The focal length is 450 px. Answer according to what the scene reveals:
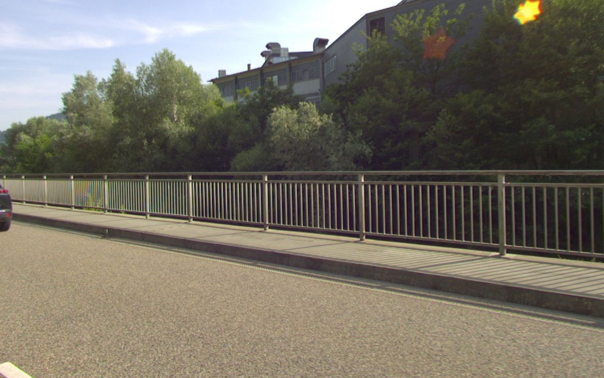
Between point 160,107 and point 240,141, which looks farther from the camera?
point 160,107

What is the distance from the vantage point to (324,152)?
26.3 m

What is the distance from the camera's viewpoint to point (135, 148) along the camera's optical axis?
4339cm

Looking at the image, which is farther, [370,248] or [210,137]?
[210,137]

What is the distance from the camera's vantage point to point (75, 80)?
49593 millimetres

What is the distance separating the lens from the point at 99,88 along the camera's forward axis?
50392 mm

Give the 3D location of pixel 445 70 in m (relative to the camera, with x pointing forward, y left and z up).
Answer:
(36.74, -11.28, 9.18)

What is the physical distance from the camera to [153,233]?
31.9 ft

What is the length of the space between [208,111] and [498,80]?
78.5 ft

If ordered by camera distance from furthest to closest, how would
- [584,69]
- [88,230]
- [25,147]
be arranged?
1. [25,147]
2. [584,69]
3. [88,230]

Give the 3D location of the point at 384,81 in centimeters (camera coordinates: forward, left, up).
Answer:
(3183, -570, 726)

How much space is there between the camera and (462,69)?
1334 inches

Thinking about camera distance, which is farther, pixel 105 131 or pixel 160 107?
pixel 105 131

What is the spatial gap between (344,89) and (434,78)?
9699 millimetres

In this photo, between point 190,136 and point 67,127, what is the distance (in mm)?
15274

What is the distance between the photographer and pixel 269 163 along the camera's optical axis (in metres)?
31.3

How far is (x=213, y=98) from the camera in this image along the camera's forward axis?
45579 mm

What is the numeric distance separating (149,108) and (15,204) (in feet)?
114

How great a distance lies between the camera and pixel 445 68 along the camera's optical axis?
3376 centimetres

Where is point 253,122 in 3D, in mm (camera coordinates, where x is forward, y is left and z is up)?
(38925, 4271, 5610)

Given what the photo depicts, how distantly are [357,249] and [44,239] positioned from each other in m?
24.8

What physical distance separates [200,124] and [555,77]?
3152cm

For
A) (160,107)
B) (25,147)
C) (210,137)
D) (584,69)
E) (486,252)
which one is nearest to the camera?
(584,69)
